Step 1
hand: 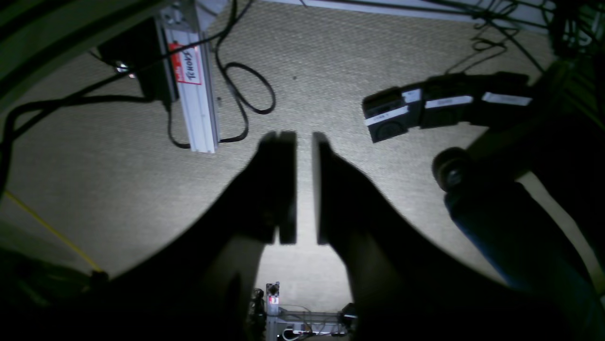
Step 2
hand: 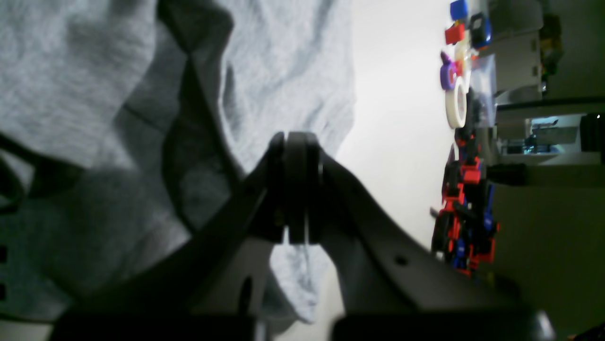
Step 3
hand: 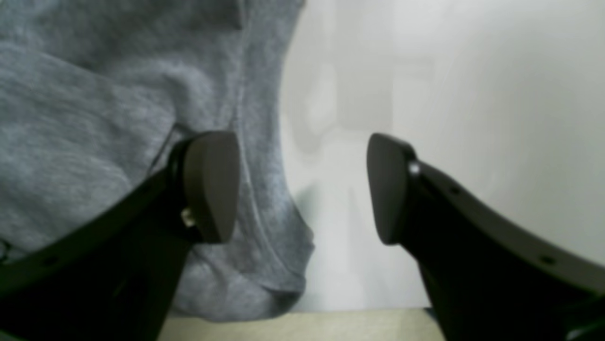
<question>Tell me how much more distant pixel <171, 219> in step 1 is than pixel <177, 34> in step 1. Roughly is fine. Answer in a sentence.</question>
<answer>The offset in depth of pixel <171, 219> in step 1 relative to pixel <177, 34> in step 1 is 0.48 m.</answer>
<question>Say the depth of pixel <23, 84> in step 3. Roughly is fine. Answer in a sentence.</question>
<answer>Measured from the camera, pixel <23, 84> in step 3 is 0.14 m away.</answer>
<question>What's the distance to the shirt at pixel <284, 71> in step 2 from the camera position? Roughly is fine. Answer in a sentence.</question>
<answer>From where the picture was taken, the shirt at pixel <284, 71> in step 2 is about 0.19 m away.</answer>
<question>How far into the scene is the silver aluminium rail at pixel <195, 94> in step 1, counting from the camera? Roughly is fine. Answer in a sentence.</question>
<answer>The camera sees the silver aluminium rail at pixel <195, 94> in step 1 at a depth of 0.58 m.</answer>
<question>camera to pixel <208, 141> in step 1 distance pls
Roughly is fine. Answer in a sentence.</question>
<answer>Pixel <208, 141> in step 1 has a depth from the camera of 0.66 m.</answer>
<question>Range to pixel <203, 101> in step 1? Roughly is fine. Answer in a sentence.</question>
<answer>The z-distance from the camera to pixel <203, 101> in step 1 is 0.59 m.</answer>
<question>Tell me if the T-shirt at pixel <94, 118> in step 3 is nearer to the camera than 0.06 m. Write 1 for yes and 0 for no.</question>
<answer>0</answer>
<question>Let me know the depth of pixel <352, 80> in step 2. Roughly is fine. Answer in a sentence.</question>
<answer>The distance between the lens and pixel <352, 80> in step 2 is 0.27 m.</answer>
